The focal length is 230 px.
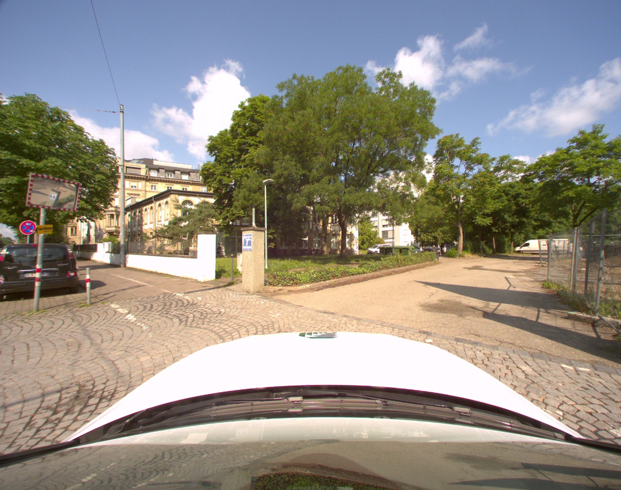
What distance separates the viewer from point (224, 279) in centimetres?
903

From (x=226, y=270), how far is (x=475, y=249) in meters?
33.2

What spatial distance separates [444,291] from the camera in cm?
745

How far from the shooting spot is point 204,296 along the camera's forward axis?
6.33 meters

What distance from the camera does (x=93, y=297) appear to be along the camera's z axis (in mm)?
6504

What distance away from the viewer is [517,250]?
42045 millimetres

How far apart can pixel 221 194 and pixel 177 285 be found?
16.0 meters

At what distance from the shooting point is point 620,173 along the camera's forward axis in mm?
17882

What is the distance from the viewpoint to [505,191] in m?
34.1

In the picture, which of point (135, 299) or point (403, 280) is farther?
point (403, 280)

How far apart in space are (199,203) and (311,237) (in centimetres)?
1559

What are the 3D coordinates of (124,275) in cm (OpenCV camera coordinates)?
(-856, 143, 1043)

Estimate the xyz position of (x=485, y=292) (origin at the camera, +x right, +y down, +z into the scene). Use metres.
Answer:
(5.46, 1.53, 7.45)

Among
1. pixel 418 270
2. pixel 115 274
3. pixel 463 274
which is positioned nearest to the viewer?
pixel 115 274

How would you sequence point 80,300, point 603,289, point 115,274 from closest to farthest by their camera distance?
point 603,289 < point 80,300 < point 115,274

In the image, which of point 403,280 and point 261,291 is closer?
point 261,291

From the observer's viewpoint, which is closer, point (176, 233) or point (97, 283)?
point (97, 283)

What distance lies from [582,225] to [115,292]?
71129 millimetres

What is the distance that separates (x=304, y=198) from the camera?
12968 millimetres

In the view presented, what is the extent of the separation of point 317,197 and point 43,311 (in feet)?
35.0

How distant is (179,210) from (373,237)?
125 feet

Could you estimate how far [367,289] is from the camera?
7478 mm

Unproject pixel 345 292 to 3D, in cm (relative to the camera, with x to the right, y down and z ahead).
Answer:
(92, 146, 701)
